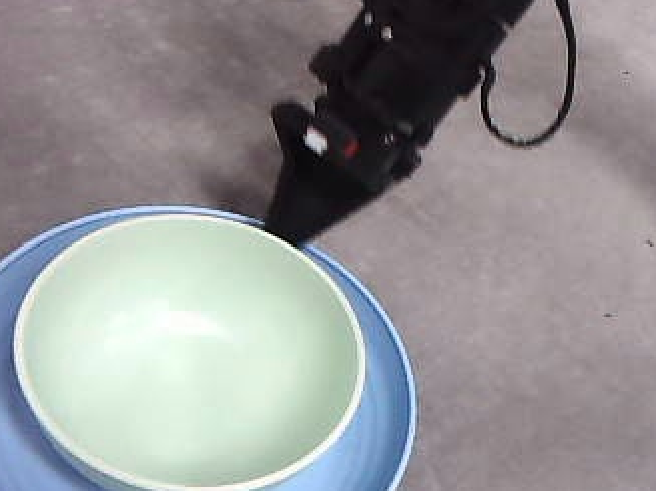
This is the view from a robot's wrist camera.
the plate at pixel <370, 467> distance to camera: 16 inches.
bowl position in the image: <187, 351>
